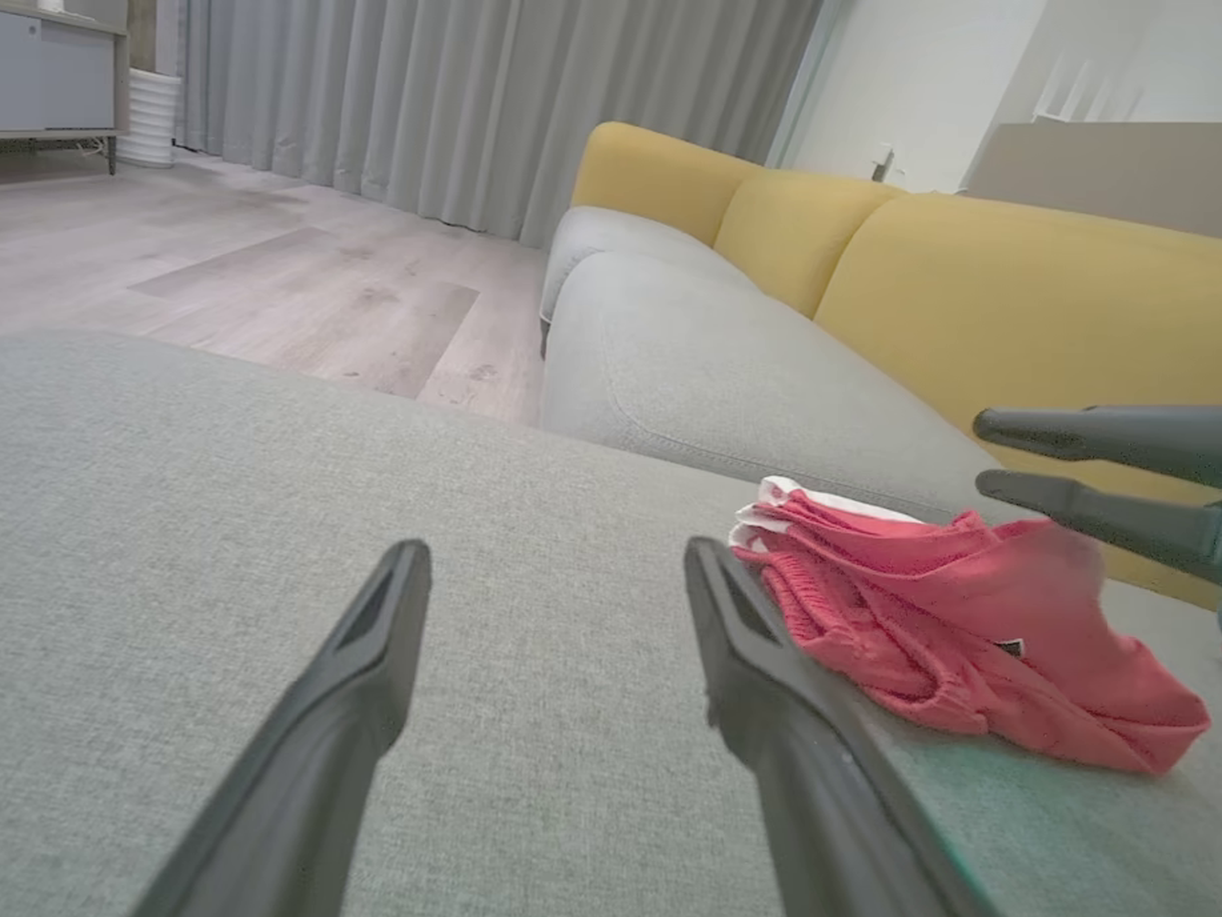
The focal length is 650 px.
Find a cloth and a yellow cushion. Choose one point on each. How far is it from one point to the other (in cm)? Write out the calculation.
Cloth: at (941, 609), depth ≈ 26.0 cm
Yellow cushion: at (798, 213), depth ≈ 189.1 cm
Gap across the image ≈ 106.5 cm
Depth gap = 189.1 - 26.0 = 163.1 cm
Distance = sqrt(gap across the image^2 + depth gap^2) = sqrt(106.5^2 + 163.1^2) = 194.8 cm
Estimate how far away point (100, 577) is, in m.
0.23
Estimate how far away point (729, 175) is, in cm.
259.8
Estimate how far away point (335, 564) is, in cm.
25.9
